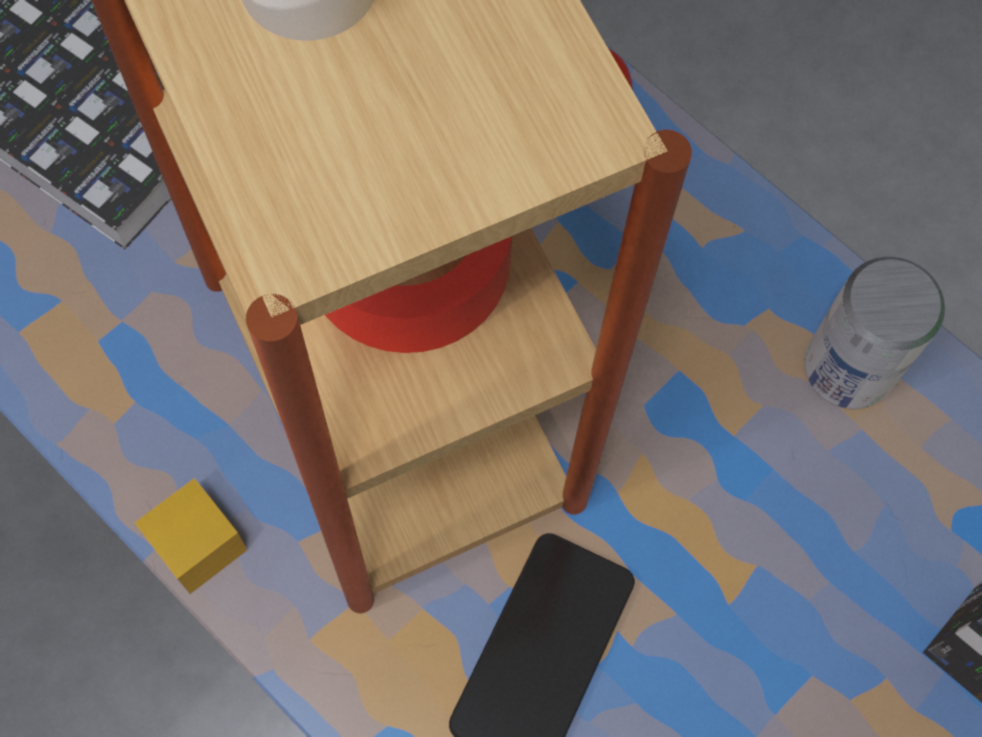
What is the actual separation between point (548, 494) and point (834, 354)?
0.706 ft

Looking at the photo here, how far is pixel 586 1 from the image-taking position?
2233 millimetres

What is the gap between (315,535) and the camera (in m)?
1.000

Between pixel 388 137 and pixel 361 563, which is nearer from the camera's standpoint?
pixel 388 137

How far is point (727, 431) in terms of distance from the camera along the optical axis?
40.64 inches

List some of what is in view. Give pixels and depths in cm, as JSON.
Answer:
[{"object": "cube", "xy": [192, 535], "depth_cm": 94.9}]

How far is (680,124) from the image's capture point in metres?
1.120

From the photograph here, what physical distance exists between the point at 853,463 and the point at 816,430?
0.113 feet

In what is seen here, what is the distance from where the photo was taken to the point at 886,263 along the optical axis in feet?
3.104

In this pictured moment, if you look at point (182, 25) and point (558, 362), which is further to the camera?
point (558, 362)

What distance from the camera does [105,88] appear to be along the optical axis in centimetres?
108.3

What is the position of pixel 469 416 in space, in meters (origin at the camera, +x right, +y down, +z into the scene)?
(-0.011, 0.025, 0.763)

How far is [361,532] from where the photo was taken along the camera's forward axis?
38.75 inches

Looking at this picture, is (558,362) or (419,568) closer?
(558,362)

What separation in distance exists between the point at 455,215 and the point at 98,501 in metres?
0.553

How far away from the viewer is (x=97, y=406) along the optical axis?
1.030 metres

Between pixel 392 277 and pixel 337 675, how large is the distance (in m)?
0.492

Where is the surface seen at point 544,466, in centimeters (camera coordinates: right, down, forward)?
(3.7, 6.8, 100.3)
